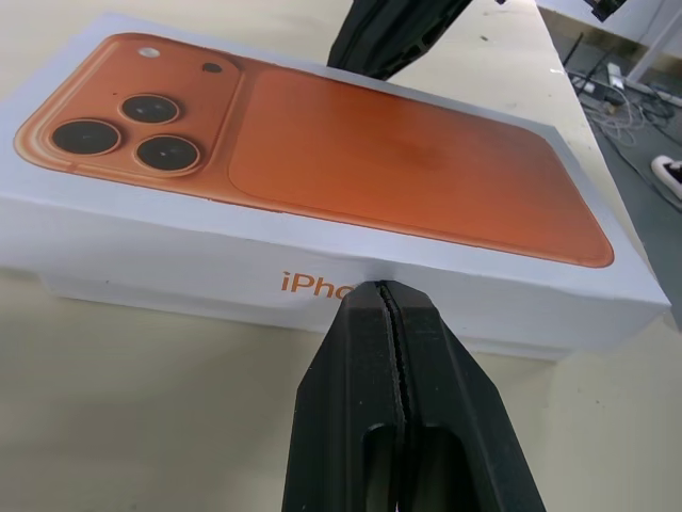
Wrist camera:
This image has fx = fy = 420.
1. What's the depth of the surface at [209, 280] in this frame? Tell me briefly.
Roughly 0.102 m from the viewpoint.
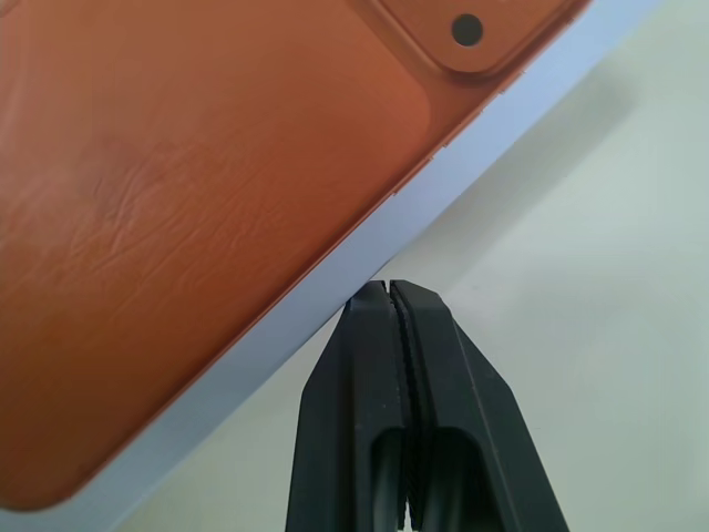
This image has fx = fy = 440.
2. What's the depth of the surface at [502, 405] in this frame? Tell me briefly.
Roughly 0.064 m from the viewpoint.
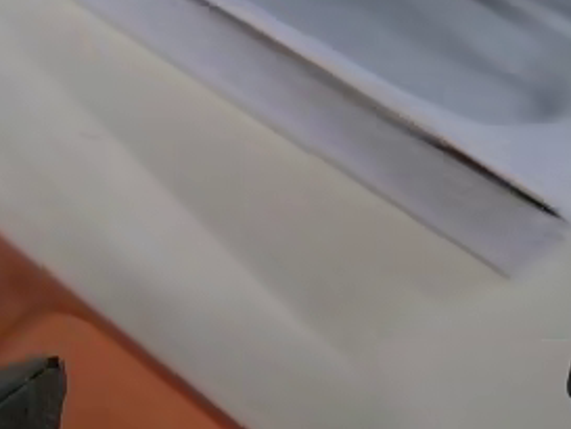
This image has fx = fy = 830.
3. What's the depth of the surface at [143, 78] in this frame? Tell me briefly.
Roughly 0.223 m from the viewpoint.
